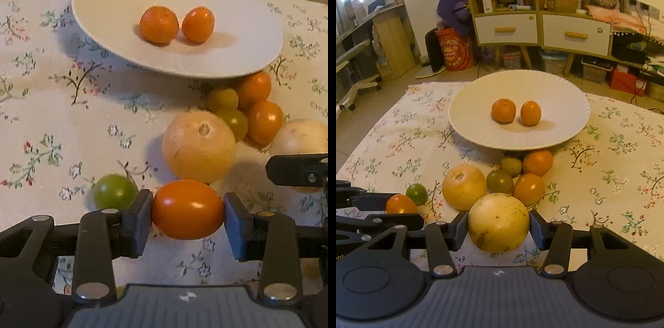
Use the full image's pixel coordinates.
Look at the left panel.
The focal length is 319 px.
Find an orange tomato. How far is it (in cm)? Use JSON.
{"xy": [188, 209], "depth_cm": 13.8}
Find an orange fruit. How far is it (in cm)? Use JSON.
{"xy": [255, 88], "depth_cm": 26.9}
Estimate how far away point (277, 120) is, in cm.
25.7
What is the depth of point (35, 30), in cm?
28.5
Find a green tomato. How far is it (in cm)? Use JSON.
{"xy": [114, 191], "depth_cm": 18.8}
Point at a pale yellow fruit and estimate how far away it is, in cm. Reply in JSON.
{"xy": [304, 135], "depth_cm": 19.1}
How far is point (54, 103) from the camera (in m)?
0.24
